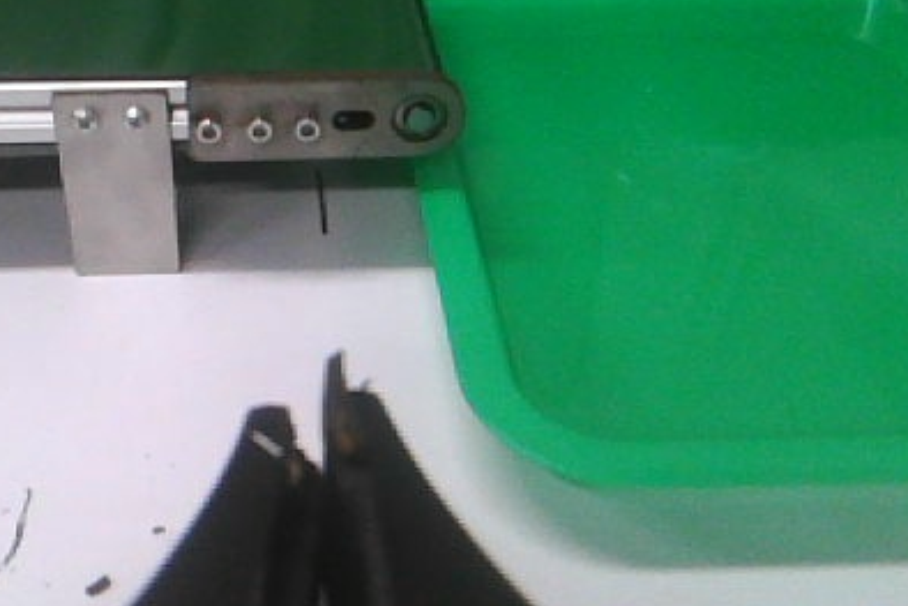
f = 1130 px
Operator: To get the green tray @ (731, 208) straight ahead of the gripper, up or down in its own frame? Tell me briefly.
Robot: It's down in the gripper's frame.
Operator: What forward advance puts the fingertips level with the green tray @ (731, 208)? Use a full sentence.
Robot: Along where the gripper points, the separation between its tips and the green tray @ (731, 208) is 272 millimeters.
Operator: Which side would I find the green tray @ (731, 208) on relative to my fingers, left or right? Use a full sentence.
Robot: Aligning the TCP with the green tray @ (731, 208) requires a shift to the right.
